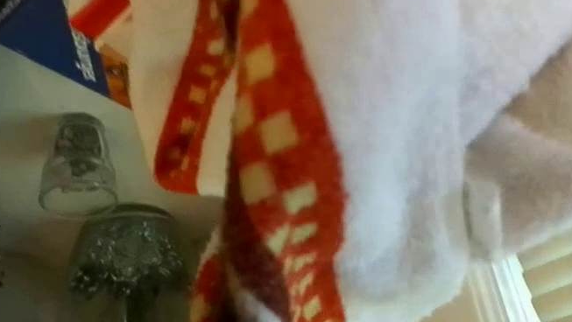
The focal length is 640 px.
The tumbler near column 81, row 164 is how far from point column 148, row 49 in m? 0.231 m
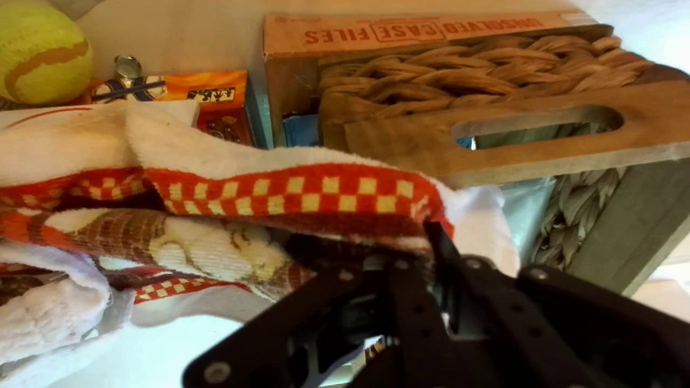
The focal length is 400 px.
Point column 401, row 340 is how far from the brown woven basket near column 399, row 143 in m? 0.101 m
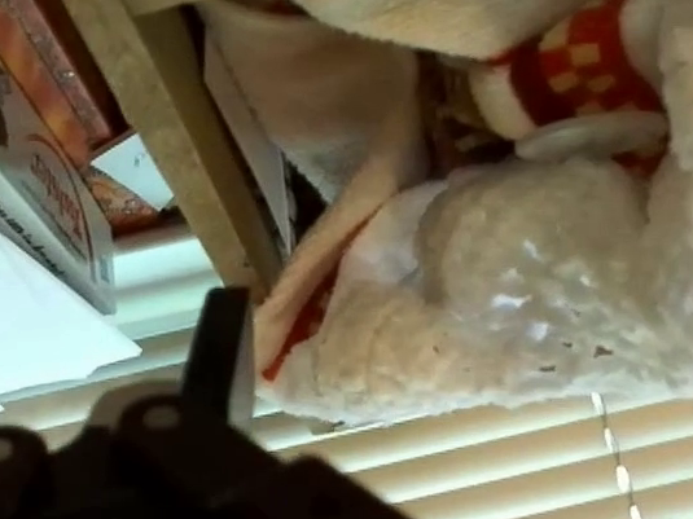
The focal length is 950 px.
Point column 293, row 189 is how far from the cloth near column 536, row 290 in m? 0.136 m
